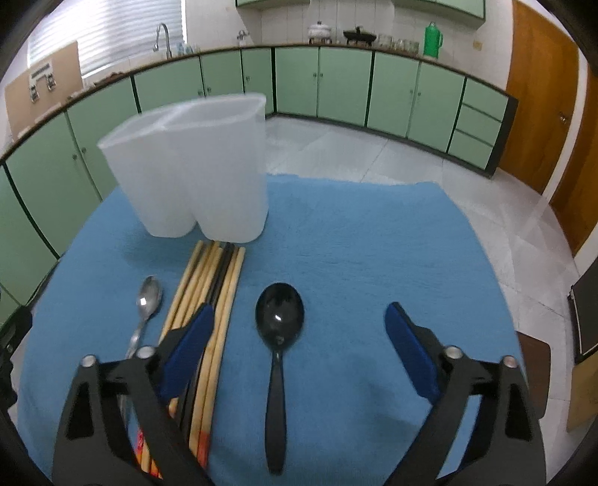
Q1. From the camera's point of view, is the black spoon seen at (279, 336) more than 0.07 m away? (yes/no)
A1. yes

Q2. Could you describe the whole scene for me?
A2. A blue-covered table stands in a kitchen, holding two spoons, a bundle of chopstick-like sticks and a pair of translucent white containers. Dark gripper fingers with blue pads reach in from the bottom of the view. Behind the table, light green cabinets run along the walls under a dark-edged counter, with a wooden door on the right.

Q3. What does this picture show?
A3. It shows a gripper over a blue-covered kitchen table set with spoons, slender sticks and whitish plastic containers.

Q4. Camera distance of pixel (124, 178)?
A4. It's about 0.151 m away.

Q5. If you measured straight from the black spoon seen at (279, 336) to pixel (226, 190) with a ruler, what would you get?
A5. Straight line: 0.108 m.

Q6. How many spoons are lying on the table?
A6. Two spoons

